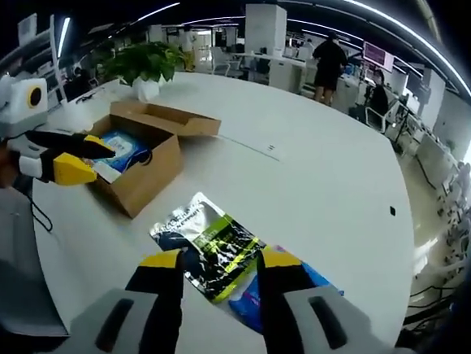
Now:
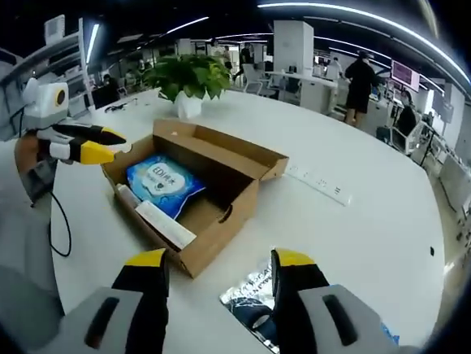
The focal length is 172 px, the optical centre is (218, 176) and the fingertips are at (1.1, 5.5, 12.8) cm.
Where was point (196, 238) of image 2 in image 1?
[122, 174]
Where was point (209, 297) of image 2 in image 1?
[141, 232]
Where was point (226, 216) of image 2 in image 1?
[148, 161]
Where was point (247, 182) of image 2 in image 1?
[168, 137]
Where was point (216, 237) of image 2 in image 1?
[141, 178]
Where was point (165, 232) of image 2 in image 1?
[108, 178]
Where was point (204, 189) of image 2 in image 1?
[145, 151]
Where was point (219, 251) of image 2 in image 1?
[153, 196]
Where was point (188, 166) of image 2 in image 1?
[137, 136]
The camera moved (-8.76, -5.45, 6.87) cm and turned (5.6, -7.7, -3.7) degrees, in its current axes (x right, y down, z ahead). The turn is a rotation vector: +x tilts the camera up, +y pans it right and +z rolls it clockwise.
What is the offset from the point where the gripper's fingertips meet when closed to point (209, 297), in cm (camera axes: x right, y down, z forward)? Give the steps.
Same point in image 1: (141, 232)
Lens distortion: too large to triangulate
Depth ≈ 19.3 cm
Right of the camera ≈ -1.4 cm
Down from the camera ≈ 16.6 cm
From the fingertips = (right, down, depth) - fingertips = (-1.4, 16.6, 19.3) - (1.1, 5.5, 12.8) = (-2.5, 11.1, 6.5) cm
Would the fingertips close on that exact spot? no
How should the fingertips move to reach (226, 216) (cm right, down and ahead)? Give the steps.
Same point in image 1: (148, 161)
Lens distortion: too large to triangulate
Depth ≈ 21.2 cm
Right of the camera ≈ 0.9 cm
Down from the camera ≈ 5.1 cm
From the fingertips = (right, down, depth) - fingertips = (0.9, 5.1, 21.2) - (1.1, 5.5, 12.8) = (-0.2, -0.4, 8.4) cm
Would the fingertips close on that exact spot? no
